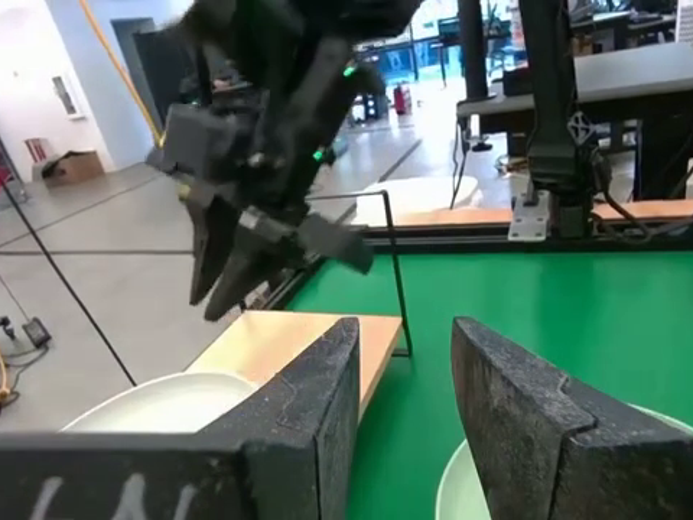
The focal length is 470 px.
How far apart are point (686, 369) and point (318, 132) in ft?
1.234

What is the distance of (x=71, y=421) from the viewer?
1.874 metres

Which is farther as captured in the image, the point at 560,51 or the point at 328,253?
the point at 560,51

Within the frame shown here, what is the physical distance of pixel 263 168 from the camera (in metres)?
0.285

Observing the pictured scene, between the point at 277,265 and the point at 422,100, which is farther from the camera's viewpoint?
the point at 422,100

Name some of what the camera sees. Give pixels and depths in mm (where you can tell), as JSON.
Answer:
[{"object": "wooden shelf", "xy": [285, 347]}, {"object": "whitish plate", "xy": [175, 402], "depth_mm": 372}, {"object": "green mat", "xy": [565, 295], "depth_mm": 532}]

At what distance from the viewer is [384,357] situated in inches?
17.14

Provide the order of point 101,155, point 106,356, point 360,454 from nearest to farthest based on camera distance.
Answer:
1. point 360,454
2. point 106,356
3. point 101,155

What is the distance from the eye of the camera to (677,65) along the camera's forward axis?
2.836ft

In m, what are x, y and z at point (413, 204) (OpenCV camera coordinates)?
(0.203, -0.167, 1.405)

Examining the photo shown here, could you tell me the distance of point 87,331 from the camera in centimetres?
253.4

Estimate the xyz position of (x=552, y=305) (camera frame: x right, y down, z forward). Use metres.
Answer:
(0.233, 0.052, 0.520)

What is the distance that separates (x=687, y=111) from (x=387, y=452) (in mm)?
800

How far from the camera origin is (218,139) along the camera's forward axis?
264mm

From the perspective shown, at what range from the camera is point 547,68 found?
52.3 cm

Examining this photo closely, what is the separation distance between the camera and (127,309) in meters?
2.663

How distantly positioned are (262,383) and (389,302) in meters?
0.220

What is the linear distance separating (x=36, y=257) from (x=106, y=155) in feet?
7.970
